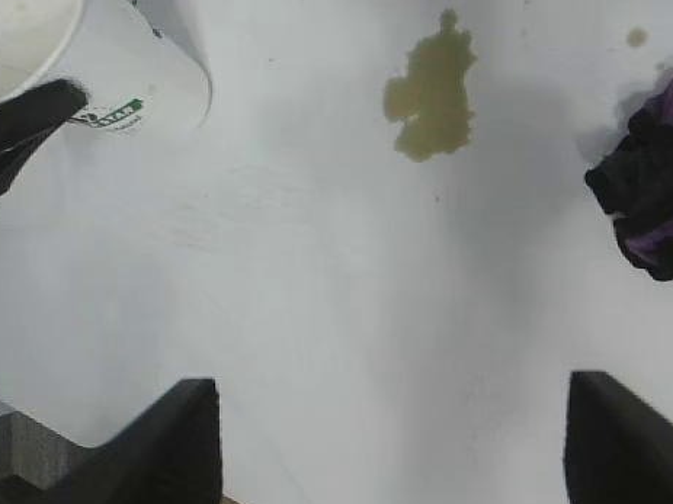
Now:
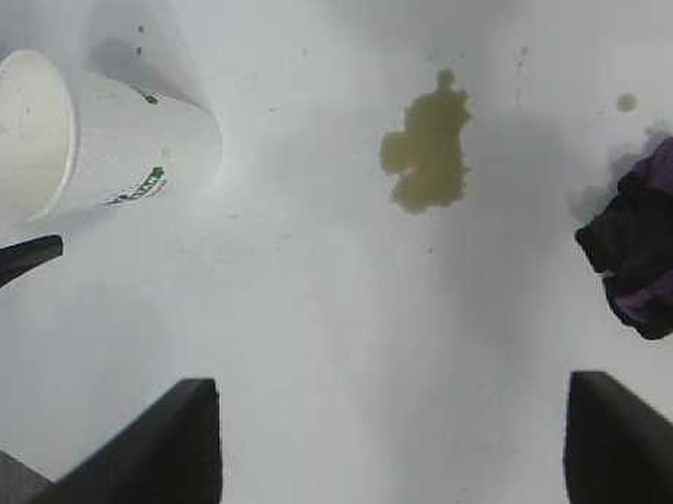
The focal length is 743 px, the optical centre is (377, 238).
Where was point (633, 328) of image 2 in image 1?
[644, 270]
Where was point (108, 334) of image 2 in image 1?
[116, 292]
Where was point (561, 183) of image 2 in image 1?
[570, 125]
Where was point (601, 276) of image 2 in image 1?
[611, 218]
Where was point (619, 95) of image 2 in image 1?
[629, 30]
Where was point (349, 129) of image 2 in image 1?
[351, 77]
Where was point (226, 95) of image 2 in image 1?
[223, 45]
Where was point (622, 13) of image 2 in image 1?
out of view
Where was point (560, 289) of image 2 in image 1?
[569, 234]
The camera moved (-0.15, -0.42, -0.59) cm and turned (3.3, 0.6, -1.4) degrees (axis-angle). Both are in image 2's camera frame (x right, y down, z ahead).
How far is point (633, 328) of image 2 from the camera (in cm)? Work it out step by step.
In image 1: (644, 270)
Lens distortion: small
Without the rotation = (644, 270) rotated by (-3.3, -0.6, 1.4) degrees = (635, 319)
Disparity in y = 319 - 328 = -9 px, too small to triangulate
Estimated depth ≈ 33.2 cm
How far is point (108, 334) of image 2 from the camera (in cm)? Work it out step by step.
In image 1: (116, 292)
Lens distortion: small
Without the rotation = (116, 292) rotated by (-3.3, -0.6, 1.4) degrees = (104, 329)
Disparity in y = 329 - 334 = -5 px, too small to triangulate
Estimated depth ≈ 51.5 cm
